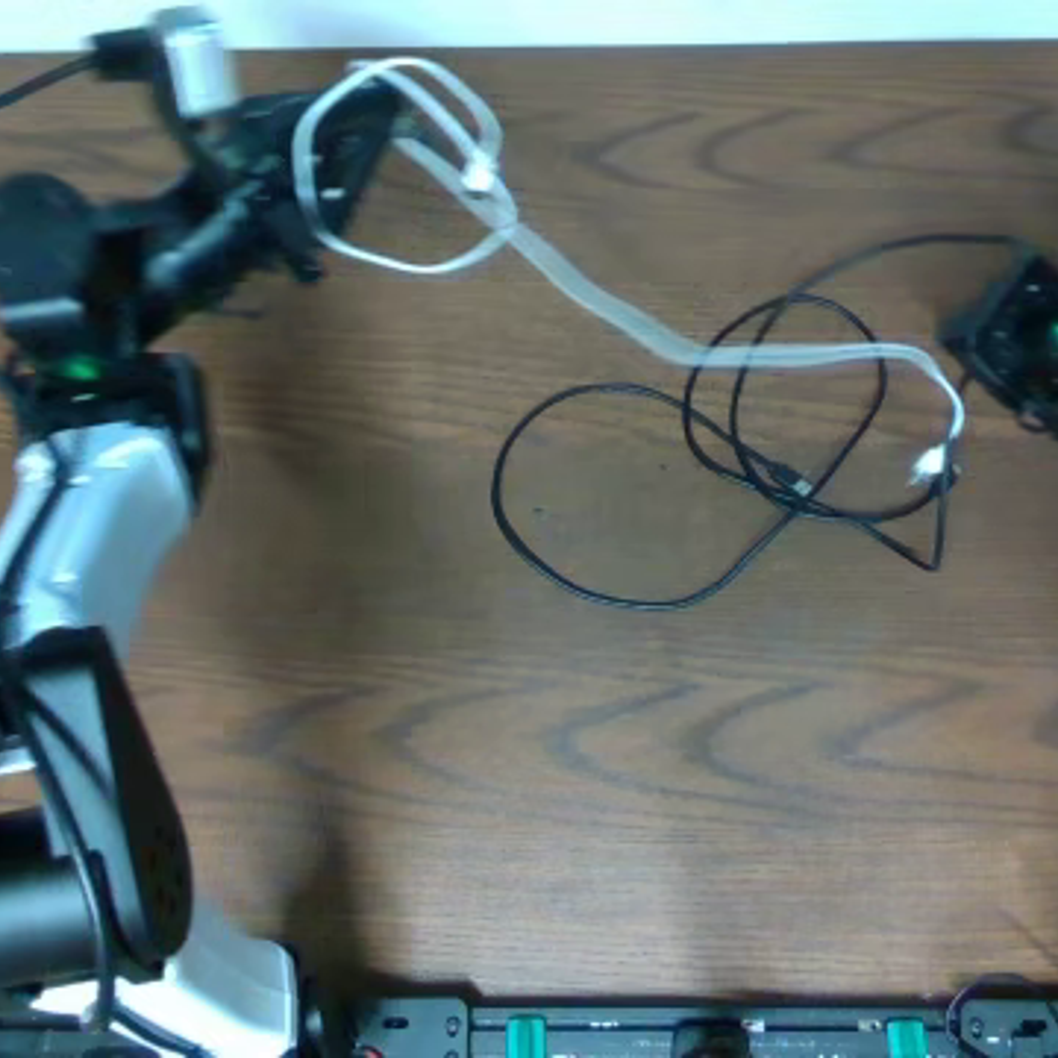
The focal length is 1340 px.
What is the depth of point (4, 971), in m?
0.468
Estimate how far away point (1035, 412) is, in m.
0.778
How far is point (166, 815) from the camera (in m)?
0.504
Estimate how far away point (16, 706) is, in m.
0.486
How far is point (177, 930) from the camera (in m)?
0.495
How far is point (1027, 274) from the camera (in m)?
0.748
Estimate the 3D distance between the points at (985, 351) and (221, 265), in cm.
41.5
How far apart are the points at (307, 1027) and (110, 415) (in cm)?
33.1
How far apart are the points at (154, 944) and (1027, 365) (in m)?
0.540
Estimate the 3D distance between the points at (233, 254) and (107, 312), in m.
0.079
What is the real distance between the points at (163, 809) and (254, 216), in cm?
29.1
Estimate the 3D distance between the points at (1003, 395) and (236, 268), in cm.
43.5
